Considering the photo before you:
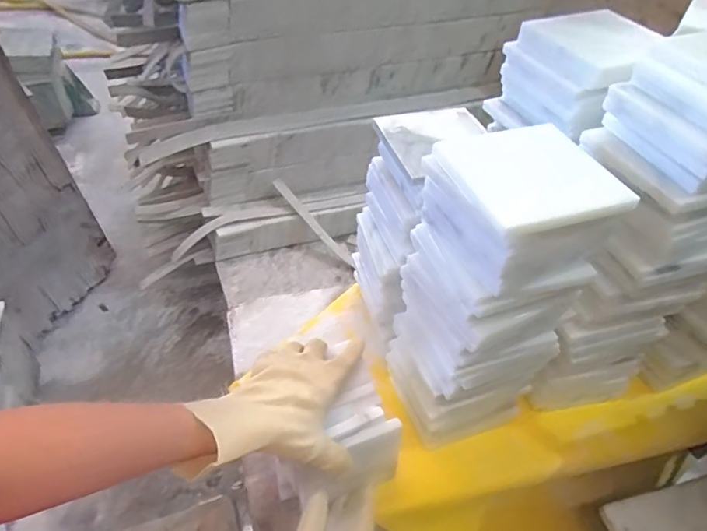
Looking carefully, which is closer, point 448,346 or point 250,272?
point 448,346

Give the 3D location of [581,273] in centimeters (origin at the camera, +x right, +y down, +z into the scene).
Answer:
(17.0, 0.6, 38.9)

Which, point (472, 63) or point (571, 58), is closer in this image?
point (571, 58)

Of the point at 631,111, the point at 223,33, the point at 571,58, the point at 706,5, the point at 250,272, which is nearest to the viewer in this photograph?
the point at 631,111

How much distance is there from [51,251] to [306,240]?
2.484ft

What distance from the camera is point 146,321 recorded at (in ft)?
5.522

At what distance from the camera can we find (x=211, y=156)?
4.625ft

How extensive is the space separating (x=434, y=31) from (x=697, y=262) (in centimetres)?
125.4

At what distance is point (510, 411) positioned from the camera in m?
0.572

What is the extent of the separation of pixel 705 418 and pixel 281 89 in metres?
1.250

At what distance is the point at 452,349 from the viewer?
1.373 feet

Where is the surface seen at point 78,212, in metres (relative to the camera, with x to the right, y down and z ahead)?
(-0.866, -0.165, 1.642)

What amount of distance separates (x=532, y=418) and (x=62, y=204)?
1506 mm

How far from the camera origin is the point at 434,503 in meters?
0.541

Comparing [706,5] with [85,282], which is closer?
[706,5]

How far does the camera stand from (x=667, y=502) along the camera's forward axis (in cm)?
59.4

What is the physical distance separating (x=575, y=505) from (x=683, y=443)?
159mm

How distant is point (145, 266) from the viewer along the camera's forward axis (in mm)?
1798

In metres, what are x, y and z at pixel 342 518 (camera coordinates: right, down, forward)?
(-0.010, 0.237, 0.488)

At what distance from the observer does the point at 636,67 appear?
384 mm

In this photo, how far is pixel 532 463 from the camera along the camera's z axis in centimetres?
55.9

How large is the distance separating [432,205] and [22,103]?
1414 millimetres

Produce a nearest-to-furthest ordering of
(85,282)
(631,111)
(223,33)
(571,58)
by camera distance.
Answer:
(631,111) < (571,58) < (223,33) < (85,282)
